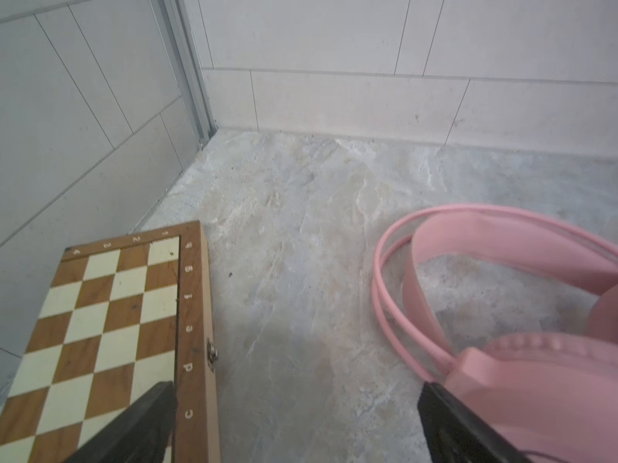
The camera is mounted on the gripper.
Query: To aim at the pink headset at (580, 399), where should the TCP go, across and up or down in cm? Round it. Format: JSON Positive means left and down.
Result: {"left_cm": -11, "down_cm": 1}
